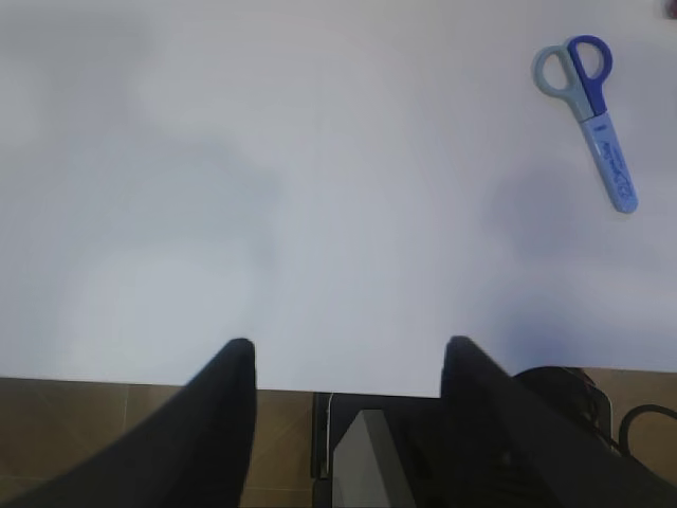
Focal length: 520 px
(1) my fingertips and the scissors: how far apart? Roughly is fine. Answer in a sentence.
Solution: The gap is 0.31 m.
